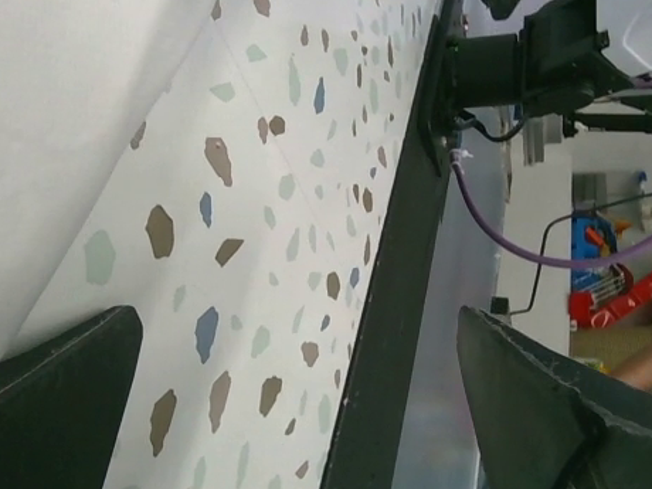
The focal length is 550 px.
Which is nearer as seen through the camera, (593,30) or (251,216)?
(251,216)

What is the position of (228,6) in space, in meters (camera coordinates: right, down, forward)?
(-0.035, -0.085, 0.195)

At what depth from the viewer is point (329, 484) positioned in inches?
11.49

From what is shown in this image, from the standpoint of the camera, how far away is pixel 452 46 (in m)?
0.481

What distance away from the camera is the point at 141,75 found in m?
0.155

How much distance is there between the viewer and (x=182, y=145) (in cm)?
17.4

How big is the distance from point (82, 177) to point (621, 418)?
12.6 cm

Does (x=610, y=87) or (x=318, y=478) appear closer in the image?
(x=318, y=478)

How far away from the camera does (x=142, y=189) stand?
0.158 metres

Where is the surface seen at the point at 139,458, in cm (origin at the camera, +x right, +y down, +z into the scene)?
(-5.4, 6.2, 16.2)

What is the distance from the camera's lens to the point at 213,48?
186 millimetres

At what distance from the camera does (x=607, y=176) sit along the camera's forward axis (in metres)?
2.351

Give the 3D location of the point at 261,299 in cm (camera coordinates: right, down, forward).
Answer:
(-2.6, 2.2, 22.3)

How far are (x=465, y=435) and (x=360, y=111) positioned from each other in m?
0.479

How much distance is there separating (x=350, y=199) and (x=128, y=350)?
7.51 inches

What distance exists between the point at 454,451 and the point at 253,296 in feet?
1.505

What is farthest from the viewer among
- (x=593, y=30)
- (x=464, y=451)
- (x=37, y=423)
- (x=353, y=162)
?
(x=464, y=451)

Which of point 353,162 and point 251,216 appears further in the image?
point 353,162

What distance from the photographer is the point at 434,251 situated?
491 millimetres

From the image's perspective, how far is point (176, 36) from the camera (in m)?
0.168

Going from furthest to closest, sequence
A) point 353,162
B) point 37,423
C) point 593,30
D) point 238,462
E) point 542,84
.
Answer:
point 542,84, point 593,30, point 353,162, point 238,462, point 37,423

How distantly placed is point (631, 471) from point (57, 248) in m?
0.123

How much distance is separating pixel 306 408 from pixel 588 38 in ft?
1.102
